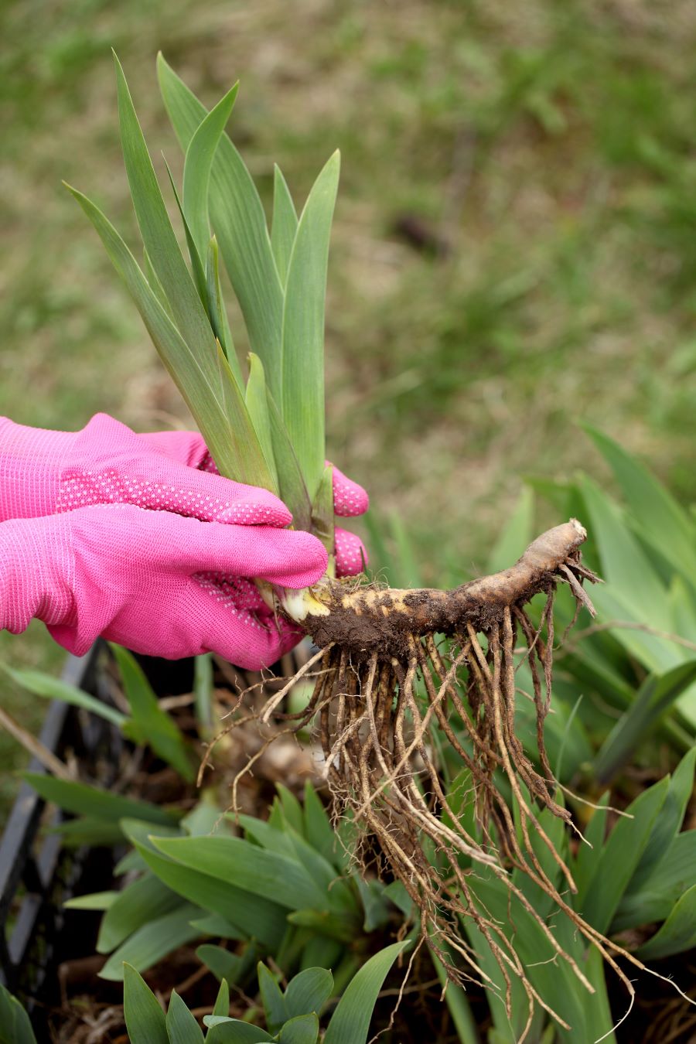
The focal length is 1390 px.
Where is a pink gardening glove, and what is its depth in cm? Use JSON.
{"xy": [344, 494], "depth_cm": 83.4}
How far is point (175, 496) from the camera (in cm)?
77.5
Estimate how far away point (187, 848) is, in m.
0.79
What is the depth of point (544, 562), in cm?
75.5
